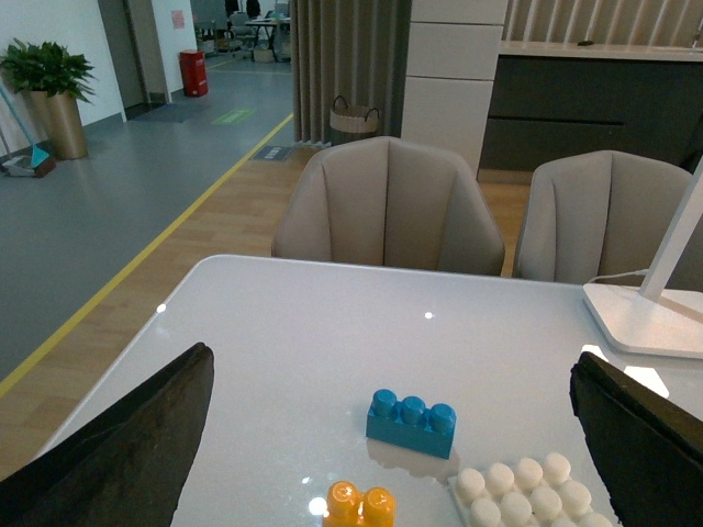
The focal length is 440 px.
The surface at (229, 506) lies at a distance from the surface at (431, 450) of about 8.4 inches.
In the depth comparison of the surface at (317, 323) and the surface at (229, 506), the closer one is the surface at (229, 506).
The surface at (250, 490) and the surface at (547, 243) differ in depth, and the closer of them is the surface at (250, 490).
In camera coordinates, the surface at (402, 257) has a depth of 35.8 inches.
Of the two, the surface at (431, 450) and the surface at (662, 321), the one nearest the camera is the surface at (431, 450).
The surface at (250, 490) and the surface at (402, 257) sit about 22.4 inches from each other.
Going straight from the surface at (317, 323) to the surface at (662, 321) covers 21.4 inches.
